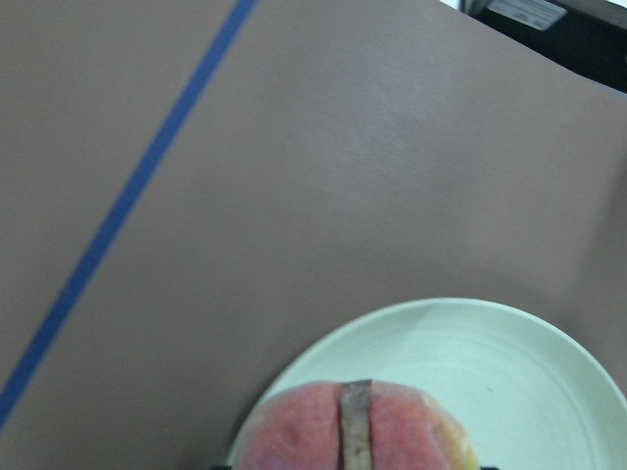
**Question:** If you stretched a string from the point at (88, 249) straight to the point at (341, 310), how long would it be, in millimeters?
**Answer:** My estimate is 140 mm.

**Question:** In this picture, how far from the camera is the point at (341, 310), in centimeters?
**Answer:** Looks like 25.2 cm.

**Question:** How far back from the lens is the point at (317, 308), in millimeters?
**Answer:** It's 251 mm away.

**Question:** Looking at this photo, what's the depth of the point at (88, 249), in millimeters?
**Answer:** Looks like 241 mm.

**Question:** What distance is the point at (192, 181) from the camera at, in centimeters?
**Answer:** The depth is 25.0 cm.

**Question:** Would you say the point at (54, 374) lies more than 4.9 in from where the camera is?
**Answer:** yes

